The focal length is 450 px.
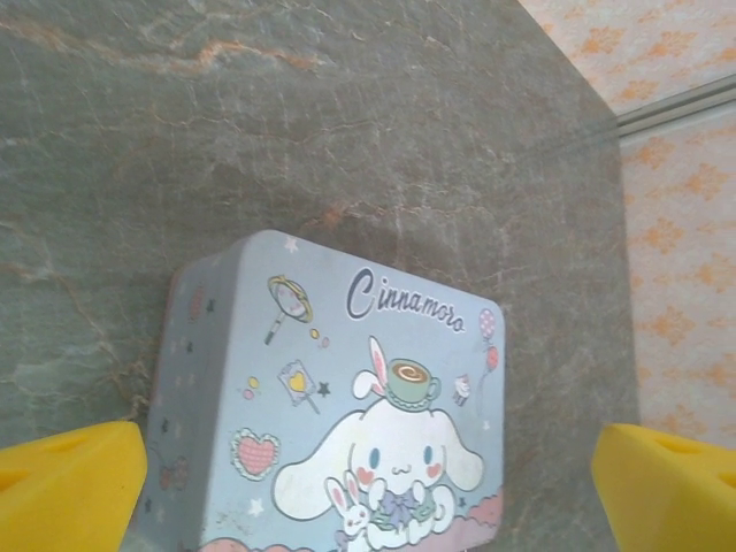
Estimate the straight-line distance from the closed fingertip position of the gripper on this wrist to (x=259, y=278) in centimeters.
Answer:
8.4

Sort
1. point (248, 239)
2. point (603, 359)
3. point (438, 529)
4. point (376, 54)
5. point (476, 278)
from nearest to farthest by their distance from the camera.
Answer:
point (248, 239), point (438, 529), point (376, 54), point (476, 278), point (603, 359)

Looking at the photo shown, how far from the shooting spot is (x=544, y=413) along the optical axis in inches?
17.38

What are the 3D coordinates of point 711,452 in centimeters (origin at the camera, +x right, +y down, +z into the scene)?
(5.9, 3.0, 7.6)

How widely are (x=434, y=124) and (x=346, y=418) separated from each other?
0.904ft

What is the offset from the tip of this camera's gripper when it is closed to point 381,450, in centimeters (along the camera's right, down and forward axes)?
(0.7, 3.8, 9.7)

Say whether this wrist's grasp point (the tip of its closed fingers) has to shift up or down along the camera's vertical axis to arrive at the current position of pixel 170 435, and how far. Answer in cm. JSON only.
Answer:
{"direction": "down", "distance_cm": 2.6}

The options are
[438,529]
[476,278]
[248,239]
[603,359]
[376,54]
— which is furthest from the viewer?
[603,359]

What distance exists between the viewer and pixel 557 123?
1.810ft

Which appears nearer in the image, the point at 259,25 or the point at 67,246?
the point at 67,246

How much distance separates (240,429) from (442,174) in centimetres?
28.3

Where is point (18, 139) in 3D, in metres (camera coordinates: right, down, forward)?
(-0.138, -0.055, 0.180)

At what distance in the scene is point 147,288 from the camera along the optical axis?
8.13 inches

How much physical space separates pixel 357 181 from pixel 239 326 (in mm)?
178

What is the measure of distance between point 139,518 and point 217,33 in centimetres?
24.2

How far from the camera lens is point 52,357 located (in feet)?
0.586

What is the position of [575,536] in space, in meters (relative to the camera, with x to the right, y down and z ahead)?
(0.216, 0.263, 0.454)

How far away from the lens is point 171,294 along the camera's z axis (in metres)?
0.208

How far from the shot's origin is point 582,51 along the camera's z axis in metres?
0.616

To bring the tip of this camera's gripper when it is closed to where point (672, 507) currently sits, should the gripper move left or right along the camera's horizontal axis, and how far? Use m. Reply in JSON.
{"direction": "right", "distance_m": 0.048}

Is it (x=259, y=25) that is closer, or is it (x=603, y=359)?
(x=259, y=25)

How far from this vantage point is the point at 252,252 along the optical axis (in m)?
0.160

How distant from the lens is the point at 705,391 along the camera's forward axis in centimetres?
62.0

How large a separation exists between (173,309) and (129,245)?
0.035 metres

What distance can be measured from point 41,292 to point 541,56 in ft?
1.877

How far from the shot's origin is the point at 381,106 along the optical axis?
13.12 inches

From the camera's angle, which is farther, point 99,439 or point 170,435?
point 170,435
